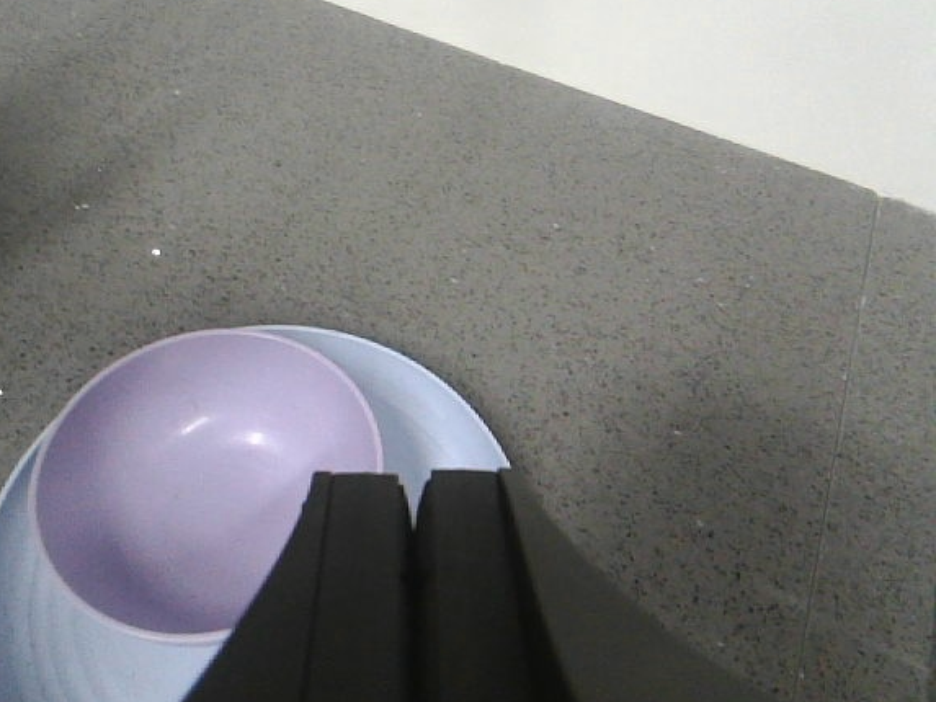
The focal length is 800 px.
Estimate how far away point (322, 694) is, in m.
0.072
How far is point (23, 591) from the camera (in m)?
0.323
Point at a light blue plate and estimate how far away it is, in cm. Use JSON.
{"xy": [56, 671], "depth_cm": 31.2}
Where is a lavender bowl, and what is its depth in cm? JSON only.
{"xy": [175, 467], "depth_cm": 36.2}
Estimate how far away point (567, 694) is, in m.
0.068
